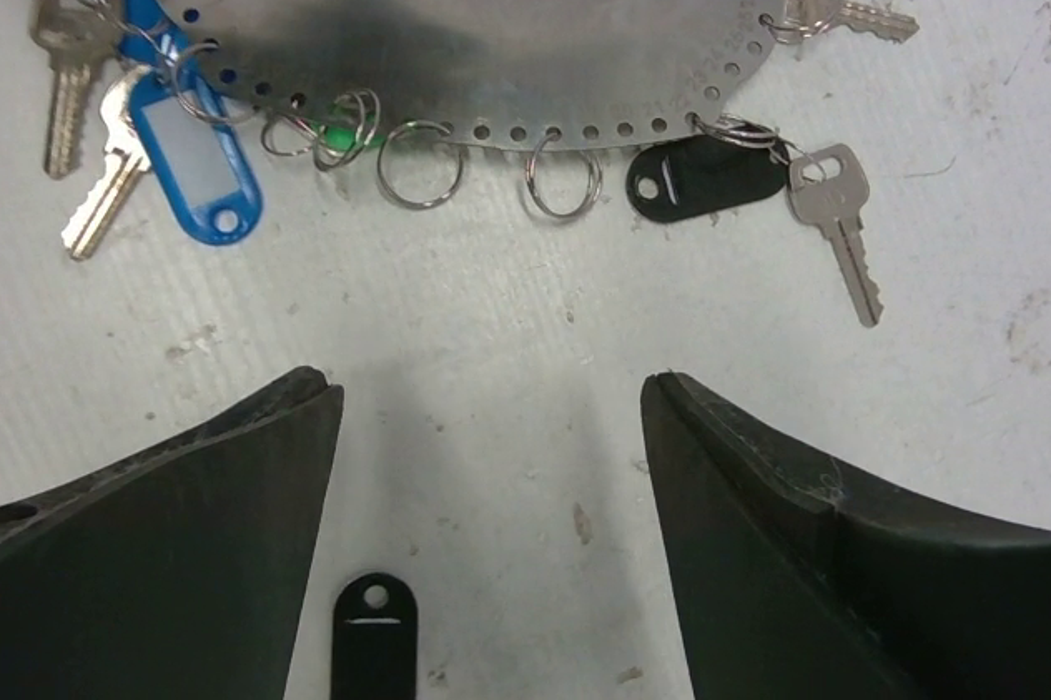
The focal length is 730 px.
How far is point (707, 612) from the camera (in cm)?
10.6
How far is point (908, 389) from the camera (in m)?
0.207
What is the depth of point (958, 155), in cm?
21.4
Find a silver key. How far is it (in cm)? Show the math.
Pixel: (827, 200)
Edge pixels: (814, 151), (872, 324)
Apparent size = √((872 − 814)² + (324 − 151)²) = 182 px
Real size ≈ 5.3 cm
Depth = focal length × real size ÷ apparent size = 730 × 5.3 ÷ 182 = 21.3 cm
